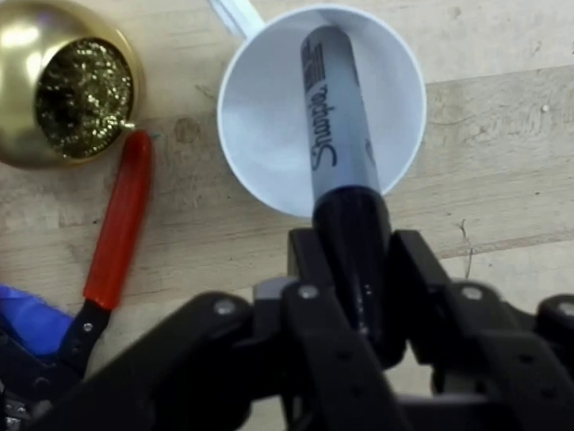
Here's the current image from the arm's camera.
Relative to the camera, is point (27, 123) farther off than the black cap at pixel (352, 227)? Yes.
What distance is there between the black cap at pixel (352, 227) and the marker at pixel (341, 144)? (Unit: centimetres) Around 3.2 centimetres.
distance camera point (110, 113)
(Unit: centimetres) Around 22.2 centimetres.
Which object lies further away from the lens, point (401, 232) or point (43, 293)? Point (43, 293).
